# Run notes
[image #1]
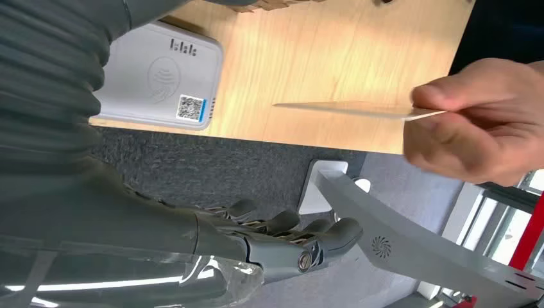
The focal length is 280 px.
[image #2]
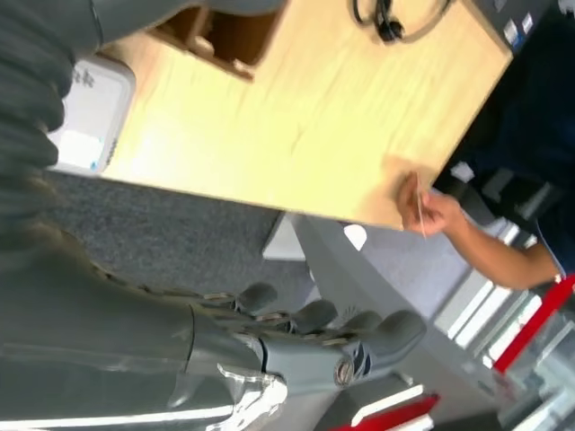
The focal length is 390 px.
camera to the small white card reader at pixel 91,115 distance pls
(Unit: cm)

26.5 cm

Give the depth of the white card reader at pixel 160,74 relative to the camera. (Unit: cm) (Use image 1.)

23.0 cm

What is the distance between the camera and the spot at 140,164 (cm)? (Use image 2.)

33.5 cm

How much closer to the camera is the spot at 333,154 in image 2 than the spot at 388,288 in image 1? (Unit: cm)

194.6 cm

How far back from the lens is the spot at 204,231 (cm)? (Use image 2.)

132.4 cm

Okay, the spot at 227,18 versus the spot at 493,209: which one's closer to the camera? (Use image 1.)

the spot at 227,18

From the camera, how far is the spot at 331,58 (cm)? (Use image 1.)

35.9 cm

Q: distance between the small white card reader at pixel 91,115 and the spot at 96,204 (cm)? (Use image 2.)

91.5 cm

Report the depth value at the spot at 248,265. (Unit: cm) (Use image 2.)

152.6 cm

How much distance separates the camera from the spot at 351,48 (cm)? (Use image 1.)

37.1 cm

